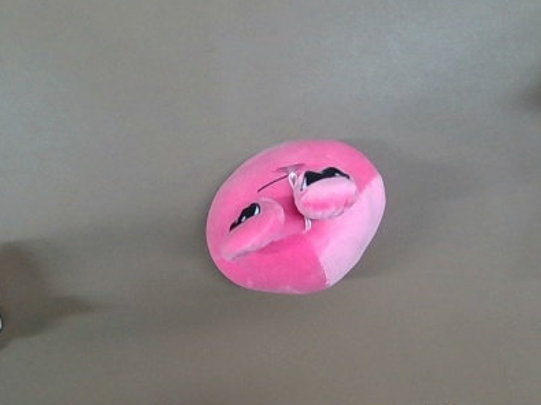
* **farther object (the point at x=107, y=385 | the pink toy at x=296, y=226):** The point at x=107, y=385
* **the pink toy at x=296, y=226 to the point at x=40, y=359 dist:** 0.422 m
* **the point at x=325, y=357 depth estimate:** 0.637 m
